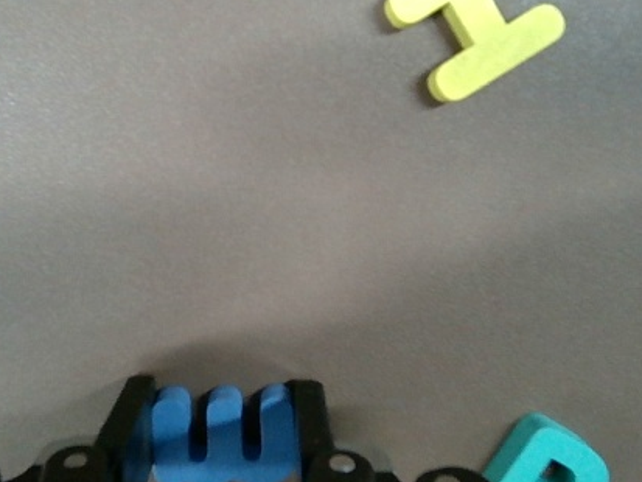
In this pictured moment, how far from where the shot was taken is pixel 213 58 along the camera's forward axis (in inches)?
5.48

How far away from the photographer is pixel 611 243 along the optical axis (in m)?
0.158

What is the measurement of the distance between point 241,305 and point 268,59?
0.061 m

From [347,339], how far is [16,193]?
0.091 metres

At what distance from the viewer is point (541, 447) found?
162mm

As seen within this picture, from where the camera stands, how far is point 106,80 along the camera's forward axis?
13.8 centimetres

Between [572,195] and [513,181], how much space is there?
0.015 metres

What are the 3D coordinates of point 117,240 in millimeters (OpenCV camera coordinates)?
(-51, 0, 146)

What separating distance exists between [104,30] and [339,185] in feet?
0.221

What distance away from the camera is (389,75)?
0.144 metres

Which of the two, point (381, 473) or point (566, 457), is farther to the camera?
point (566, 457)

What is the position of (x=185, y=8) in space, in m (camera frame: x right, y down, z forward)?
(-0.032, -0.055, 0.136)

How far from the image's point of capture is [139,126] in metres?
0.141

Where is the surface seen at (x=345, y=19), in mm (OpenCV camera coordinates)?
(6, -52, 140)

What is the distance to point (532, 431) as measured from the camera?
0.162 m

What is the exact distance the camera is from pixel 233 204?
0.482ft

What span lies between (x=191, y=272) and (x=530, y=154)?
3.47 inches

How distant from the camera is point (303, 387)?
15.6 cm

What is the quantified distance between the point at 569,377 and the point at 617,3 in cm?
9.3

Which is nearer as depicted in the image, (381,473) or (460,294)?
(381,473)

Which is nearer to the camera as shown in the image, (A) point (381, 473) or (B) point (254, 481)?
(A) point (381, 473)
